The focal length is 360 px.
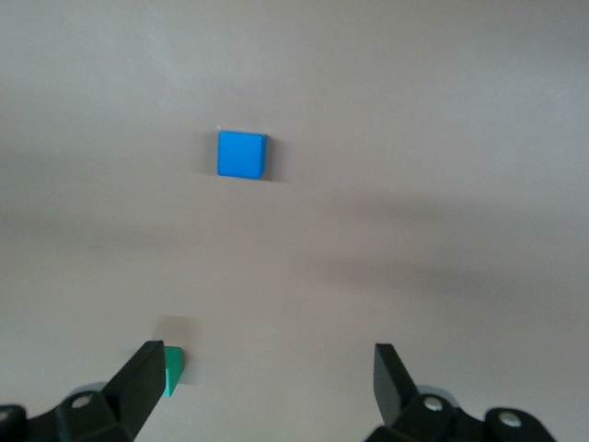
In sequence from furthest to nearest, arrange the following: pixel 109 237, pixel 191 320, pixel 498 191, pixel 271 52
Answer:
1. pixel 191 320
2. pixel 109 237
3. pixel 498 191
4. pixel 271 52

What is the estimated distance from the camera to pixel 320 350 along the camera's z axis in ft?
1.73

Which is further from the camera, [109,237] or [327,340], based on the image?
[327,340]

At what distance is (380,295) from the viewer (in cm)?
49.9

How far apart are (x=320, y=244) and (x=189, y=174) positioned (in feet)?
0.64

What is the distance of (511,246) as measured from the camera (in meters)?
0.47

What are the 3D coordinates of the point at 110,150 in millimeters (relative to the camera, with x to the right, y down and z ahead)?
(-238, -92, 453)

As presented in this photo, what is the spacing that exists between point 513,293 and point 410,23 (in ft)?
1.24

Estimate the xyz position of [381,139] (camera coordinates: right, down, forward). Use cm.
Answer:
(10.5, -10.3, 44.1)

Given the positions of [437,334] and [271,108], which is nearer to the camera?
[271,108]

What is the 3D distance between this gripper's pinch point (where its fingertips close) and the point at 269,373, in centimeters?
41.4

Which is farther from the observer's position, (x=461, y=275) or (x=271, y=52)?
(x=461, y=275)

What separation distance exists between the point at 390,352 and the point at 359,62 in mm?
370

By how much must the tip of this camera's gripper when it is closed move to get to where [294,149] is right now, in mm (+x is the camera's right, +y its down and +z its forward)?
(7, -151, 284)

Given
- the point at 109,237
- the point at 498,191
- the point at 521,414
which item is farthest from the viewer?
the point at 109,237

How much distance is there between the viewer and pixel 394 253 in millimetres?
482

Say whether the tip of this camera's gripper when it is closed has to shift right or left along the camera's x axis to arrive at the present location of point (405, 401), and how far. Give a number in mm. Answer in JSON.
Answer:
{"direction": "right", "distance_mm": 45}

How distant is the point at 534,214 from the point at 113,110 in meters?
0.55

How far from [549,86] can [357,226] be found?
0.924 ft

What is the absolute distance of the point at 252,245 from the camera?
484mm

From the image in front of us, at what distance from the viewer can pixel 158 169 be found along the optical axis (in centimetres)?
45.8

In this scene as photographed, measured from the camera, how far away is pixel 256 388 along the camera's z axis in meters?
0.55

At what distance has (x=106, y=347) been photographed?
1.759 ft

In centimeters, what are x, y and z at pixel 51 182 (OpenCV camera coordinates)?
(-32.4, -5.2, 46.7)

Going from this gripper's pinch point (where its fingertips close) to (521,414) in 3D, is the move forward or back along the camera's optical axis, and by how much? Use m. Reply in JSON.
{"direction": "back", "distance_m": 0.067}

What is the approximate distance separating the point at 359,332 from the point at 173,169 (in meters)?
0.34

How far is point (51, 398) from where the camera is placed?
56.6 centimetres
